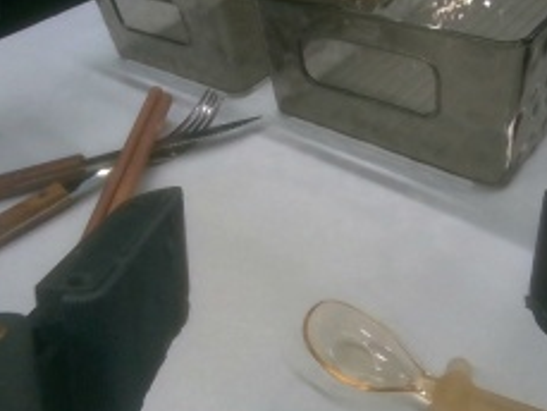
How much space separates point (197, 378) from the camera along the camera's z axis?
200 mm

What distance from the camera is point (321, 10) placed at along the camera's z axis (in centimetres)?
24.4

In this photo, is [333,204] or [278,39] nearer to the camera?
[333,204]

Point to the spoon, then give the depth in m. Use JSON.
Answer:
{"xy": [452, 393], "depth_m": 0.166}

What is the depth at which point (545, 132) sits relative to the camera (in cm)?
25.5

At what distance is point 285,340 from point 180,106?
20.2cm

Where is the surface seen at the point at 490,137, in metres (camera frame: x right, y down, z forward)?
(0.096, -0.030, 0.222)

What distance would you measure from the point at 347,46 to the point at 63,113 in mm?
218

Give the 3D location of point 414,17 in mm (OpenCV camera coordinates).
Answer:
(108, -143, 383)

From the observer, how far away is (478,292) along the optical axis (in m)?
0.203

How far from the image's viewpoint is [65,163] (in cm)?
30.7

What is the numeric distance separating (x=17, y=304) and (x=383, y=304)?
16.5 cm

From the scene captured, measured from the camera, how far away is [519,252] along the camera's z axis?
0.696ft

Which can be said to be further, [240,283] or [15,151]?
[15,151]

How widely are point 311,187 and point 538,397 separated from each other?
141 mm

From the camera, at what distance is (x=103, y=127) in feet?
1.154

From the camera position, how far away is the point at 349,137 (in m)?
0.291

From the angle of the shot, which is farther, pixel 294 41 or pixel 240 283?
pixel 294 41
